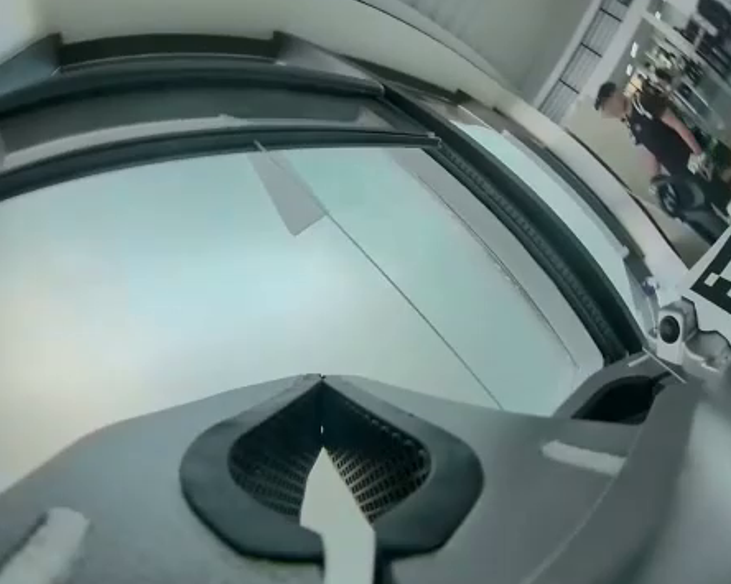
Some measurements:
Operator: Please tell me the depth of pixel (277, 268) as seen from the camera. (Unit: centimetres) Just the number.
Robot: 23.0
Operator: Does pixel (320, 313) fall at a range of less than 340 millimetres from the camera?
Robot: Yep.
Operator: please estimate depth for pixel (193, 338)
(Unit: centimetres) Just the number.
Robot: 16.5
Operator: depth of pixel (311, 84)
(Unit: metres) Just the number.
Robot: 0.377
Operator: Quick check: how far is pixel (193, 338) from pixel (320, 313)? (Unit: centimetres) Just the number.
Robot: 11.1
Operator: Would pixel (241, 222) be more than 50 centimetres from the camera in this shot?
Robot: Nope.
